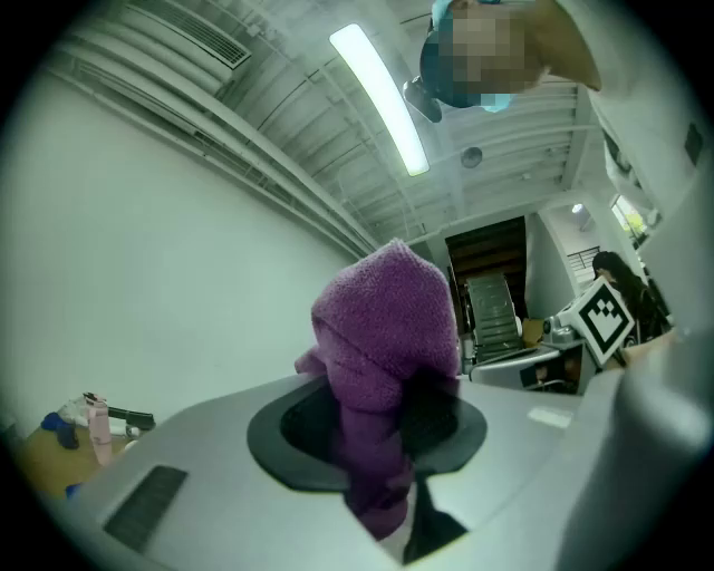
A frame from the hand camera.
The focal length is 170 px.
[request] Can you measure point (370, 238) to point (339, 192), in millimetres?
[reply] about 678 millimetres
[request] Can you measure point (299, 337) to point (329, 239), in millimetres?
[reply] about 1358 millimetres
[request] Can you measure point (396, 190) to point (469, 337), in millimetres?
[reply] about 2454 millimetres
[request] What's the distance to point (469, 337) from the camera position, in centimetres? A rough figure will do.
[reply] about 238 centimetres
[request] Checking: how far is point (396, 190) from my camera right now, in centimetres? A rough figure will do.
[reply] about 179 centimetres
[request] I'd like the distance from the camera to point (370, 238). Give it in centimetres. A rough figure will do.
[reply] about 210 centimetres
